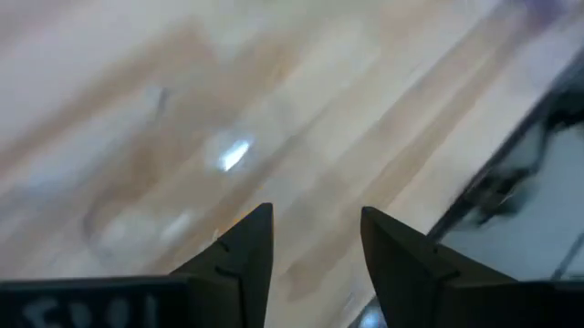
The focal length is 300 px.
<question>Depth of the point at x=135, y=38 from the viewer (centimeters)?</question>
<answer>24.1 cm.</answer>
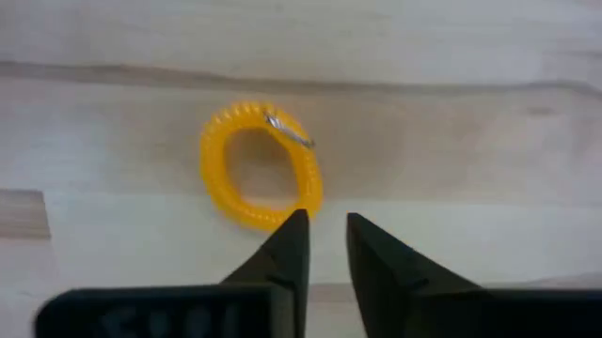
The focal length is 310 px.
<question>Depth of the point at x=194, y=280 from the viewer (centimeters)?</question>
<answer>17.4 cm.</answer>
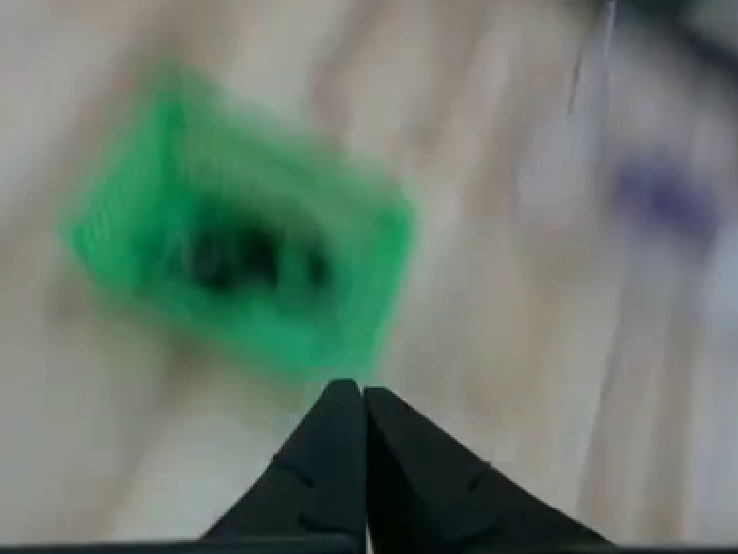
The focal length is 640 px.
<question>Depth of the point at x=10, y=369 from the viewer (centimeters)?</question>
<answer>30.8 cm.</answer>
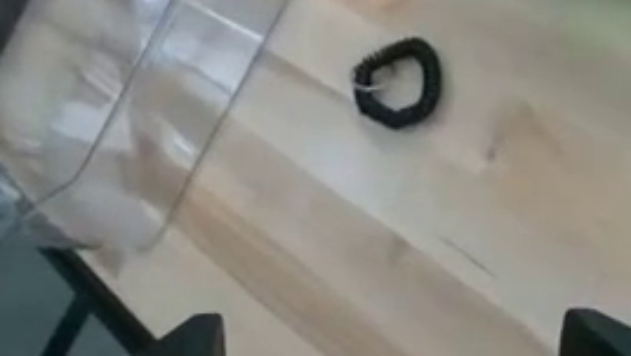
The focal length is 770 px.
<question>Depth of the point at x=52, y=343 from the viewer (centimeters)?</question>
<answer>171.7 cm.</answer>
